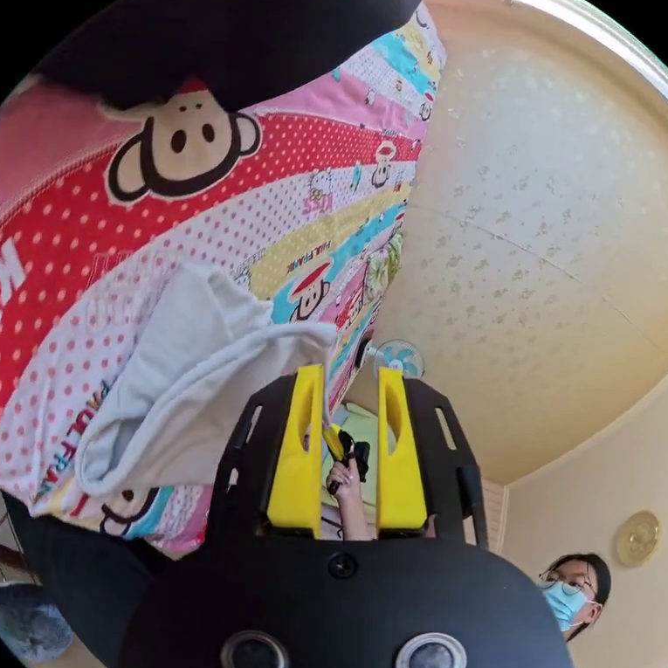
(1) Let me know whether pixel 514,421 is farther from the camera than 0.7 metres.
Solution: yes
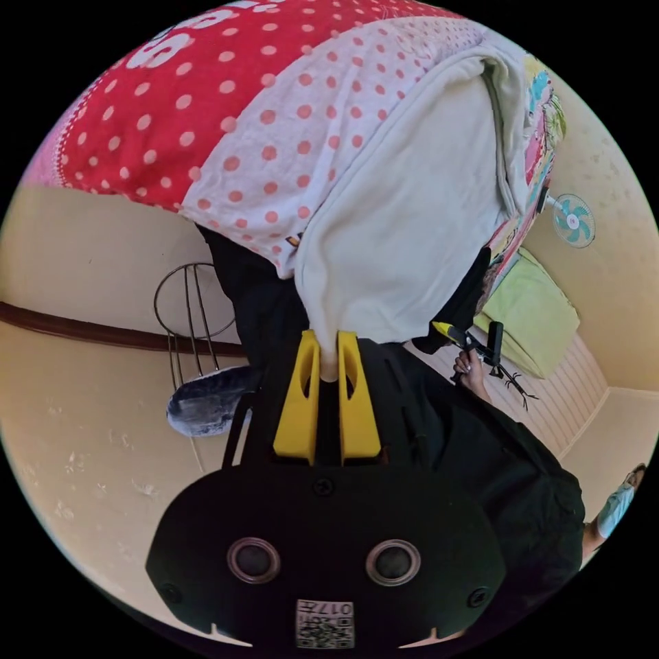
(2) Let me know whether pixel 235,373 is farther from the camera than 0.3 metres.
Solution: yes
